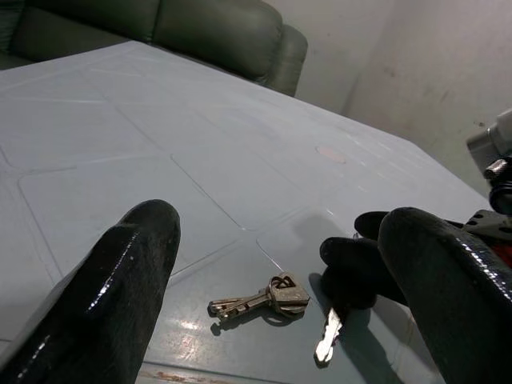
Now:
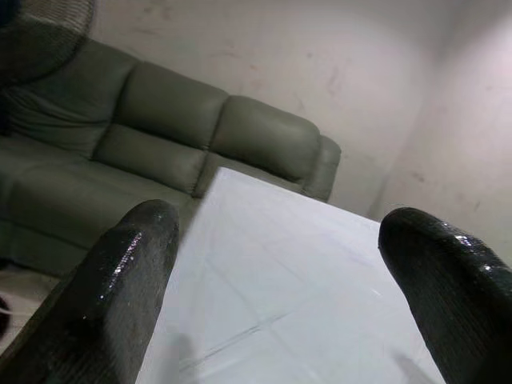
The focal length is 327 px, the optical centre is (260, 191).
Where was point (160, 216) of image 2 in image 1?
on the gripper
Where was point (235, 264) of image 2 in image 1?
[53, 114]
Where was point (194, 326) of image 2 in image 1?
out of view
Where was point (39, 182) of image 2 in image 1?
out of view
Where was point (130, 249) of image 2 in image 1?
on the gripper
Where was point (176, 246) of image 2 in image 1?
on the gripper
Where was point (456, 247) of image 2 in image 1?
on the gripper
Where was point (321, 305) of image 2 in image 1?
[168, 163]
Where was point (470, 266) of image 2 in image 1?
on the gripper
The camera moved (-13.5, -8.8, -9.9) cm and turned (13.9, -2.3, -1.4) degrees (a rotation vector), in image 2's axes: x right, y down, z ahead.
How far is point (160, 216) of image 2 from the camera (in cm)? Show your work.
In image 1: it moves with the camera, so can't triangulate
Depth ≈ 8.8 cm
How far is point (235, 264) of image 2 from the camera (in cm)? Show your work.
In image 1: (53, 114)
Lens distortion: small
With the camera's turn undone = (53, 114) rotated by (-13.9, 2.3, 1.4) degrees = (77, 191)
Shift in x = 77 - 235 = -158 px
Pixels from centre = 77 - 260 = -183 px
Depth = (focal length * move right - pixels from centre * move ahead) / shift = (327 * (-13.5) - (-183) * (-9.9)) / (-158) = (-4414.5 - 1811.7) / (-158) = -6226.2 / (-158) = 39.4 cm
